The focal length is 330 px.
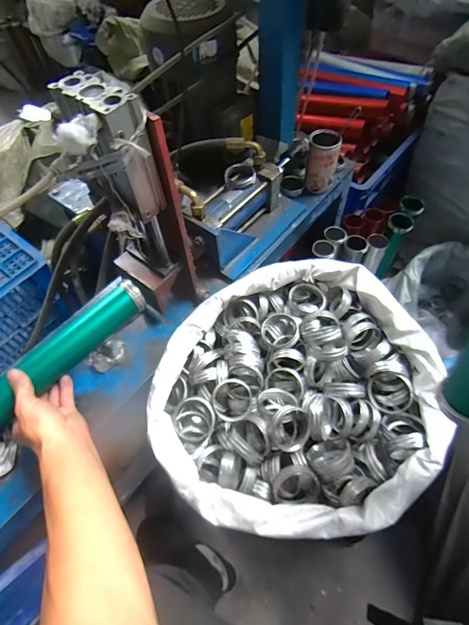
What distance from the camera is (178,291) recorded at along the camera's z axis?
59.7cm

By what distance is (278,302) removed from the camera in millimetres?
555

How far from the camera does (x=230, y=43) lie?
648 millimetres

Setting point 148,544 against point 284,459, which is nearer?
point 284,459

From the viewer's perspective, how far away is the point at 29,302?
859 mm

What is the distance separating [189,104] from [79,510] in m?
0.723

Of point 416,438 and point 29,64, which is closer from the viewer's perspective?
point 416,438

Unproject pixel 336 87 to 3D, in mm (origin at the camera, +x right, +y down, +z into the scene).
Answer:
(294, -649, 960)

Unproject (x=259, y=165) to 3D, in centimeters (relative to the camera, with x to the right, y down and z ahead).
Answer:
(4.7, -28.1, 63.8)

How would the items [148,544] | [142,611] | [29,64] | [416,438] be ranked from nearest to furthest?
[142,611] → [416,438] → [148,544] → [29,64]

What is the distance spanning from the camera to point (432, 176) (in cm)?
99.8

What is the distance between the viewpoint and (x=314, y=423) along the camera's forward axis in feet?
1.413

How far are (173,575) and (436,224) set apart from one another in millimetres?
1151

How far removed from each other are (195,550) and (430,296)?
38.00 inches

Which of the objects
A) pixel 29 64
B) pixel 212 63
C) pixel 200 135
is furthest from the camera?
pixel 29 64

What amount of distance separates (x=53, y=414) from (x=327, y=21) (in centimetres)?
79.1

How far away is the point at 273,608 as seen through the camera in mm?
731

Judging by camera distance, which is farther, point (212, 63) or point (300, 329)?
point (212, 63)

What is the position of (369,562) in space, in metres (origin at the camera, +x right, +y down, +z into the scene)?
(0.303, 0.560, 0.745)

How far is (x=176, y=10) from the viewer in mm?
623

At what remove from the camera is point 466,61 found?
84.0cm

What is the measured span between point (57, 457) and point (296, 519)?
0.279m

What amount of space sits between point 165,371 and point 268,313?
193 mm
